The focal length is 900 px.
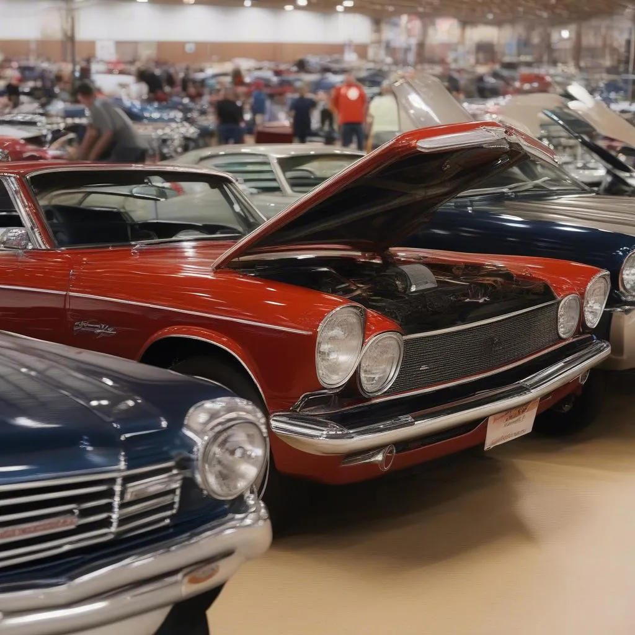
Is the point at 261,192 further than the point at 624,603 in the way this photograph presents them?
Yes

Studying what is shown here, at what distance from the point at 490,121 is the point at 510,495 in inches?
58.9

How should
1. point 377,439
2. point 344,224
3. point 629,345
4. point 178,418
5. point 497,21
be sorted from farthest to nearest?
point 497,21, point 629,345, point 344,224, point 377,439, point 178,418

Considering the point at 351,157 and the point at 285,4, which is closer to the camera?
the point at 351,157

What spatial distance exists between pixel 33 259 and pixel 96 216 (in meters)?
0.41

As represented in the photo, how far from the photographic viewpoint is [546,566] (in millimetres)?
3061

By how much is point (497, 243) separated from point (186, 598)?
3341 millimetres

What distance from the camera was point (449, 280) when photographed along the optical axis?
11.9ft

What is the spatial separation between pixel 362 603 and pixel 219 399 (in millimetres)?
1027

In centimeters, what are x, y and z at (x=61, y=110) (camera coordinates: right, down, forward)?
(-335, -271, 1179)

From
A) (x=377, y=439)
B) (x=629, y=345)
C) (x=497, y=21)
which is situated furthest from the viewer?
(x=497, y=21)

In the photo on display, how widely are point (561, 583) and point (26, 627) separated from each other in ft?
6.19

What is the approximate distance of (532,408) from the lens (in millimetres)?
3461

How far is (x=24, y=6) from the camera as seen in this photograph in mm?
11625

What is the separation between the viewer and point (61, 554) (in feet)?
5.86

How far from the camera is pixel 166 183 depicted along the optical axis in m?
4.17

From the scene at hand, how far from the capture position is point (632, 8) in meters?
13.1

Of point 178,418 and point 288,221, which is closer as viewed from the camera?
point 178,418

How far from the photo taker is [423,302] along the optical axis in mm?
3242

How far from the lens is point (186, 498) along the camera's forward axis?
2.01 m

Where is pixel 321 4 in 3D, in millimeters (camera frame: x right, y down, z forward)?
(59, -4578, 13156)

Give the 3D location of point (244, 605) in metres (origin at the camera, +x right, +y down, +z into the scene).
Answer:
(-0.22, 0.89, 2.77)

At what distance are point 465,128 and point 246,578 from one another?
1.71 m
